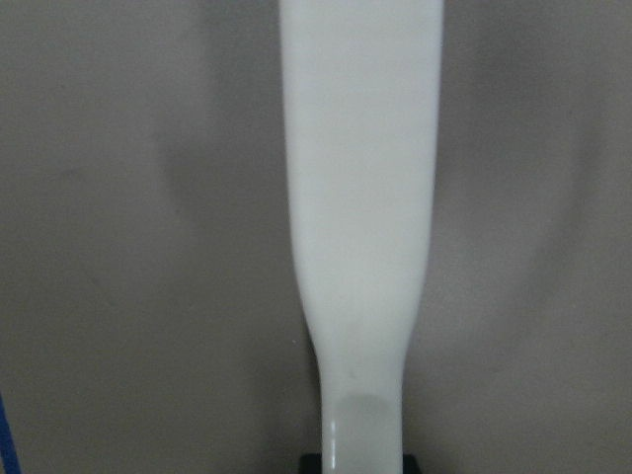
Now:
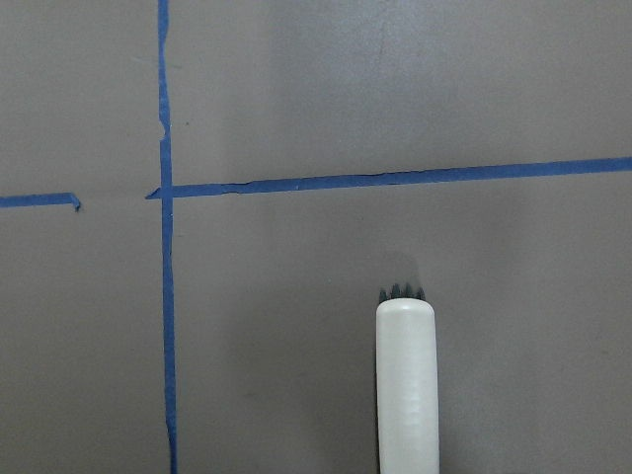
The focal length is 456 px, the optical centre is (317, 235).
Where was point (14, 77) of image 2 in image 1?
out of view
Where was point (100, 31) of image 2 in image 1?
out of view
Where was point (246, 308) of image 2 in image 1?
[41, 18]
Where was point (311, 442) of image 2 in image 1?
[175, 242]
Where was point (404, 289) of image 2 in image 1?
out of view
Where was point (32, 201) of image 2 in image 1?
out of view
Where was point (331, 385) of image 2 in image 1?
[200, 151]
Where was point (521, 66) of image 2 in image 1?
out of view
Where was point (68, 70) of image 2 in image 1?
out of view
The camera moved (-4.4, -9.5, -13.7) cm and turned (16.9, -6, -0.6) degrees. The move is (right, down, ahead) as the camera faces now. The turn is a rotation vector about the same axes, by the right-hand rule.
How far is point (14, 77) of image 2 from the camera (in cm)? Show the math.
In image 1: out of view, so can't triangulate
Estimated depth ~ 41.5 cm
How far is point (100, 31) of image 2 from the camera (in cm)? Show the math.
In image 1: out of view, so can't triangulate
Estimated depth ~ 40.3 cm
